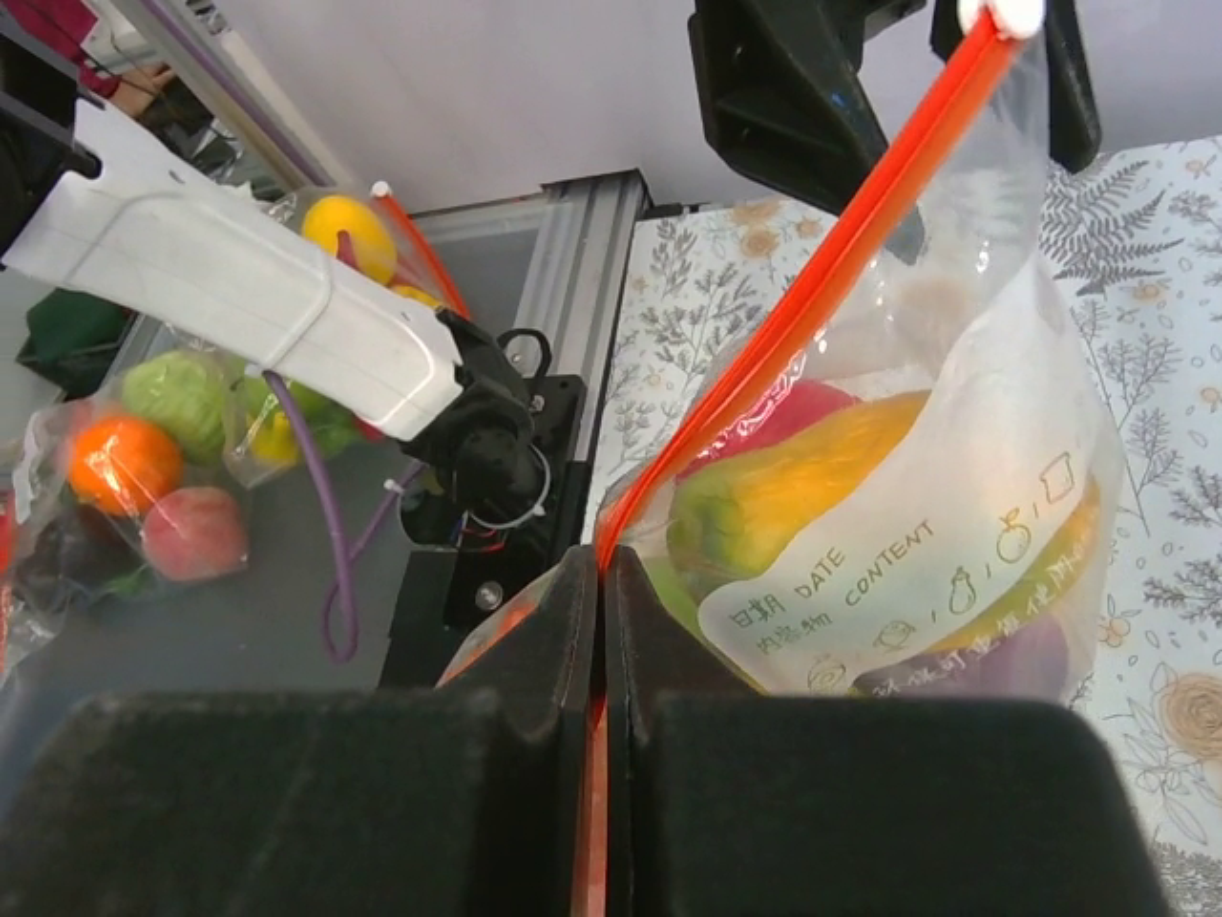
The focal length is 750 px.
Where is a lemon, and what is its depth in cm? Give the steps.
Location: (337, 214)
Edges: (311, 208), (396, 259)
Span in the image = sqrt((396 - 311)^2 + (259 - 208)^2) = 99 px
Physical span: about 7.3 cm
Distance from the camera = focal length * physical span / span in the image = 750 * 7.3 / 99 = 55.3 cm
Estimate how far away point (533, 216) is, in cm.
68.6
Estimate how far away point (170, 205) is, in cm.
28.6
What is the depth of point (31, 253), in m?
0.266
